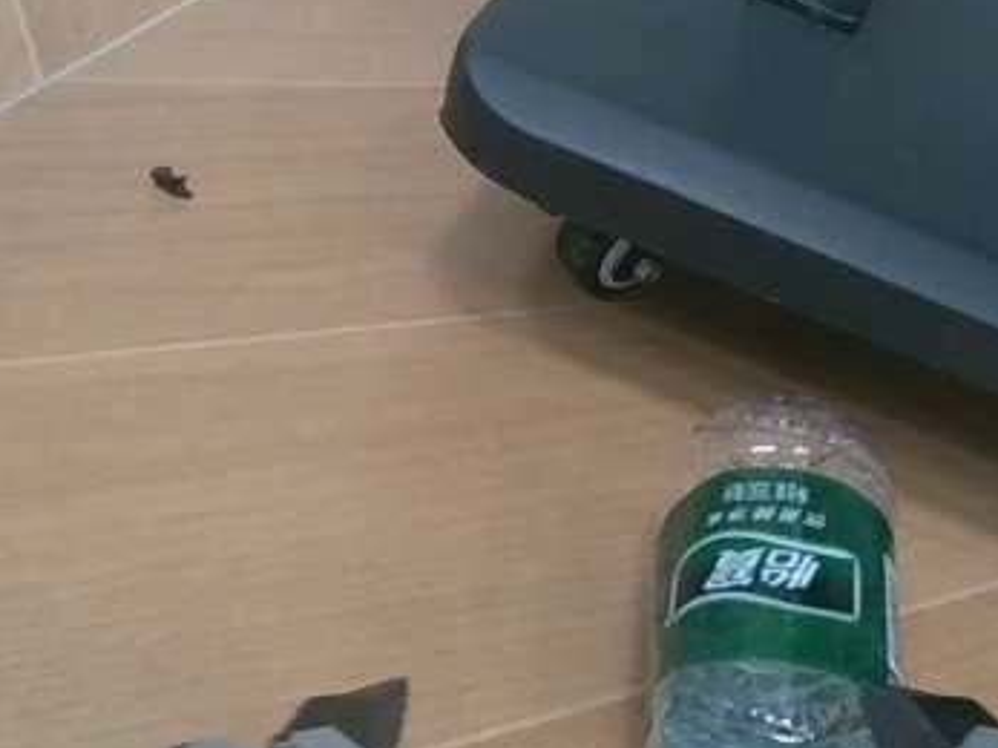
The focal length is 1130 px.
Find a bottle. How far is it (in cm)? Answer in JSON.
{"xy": [777, 631], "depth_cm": 23.3}
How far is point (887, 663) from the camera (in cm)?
24.2
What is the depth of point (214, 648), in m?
0.260
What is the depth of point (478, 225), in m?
0.403
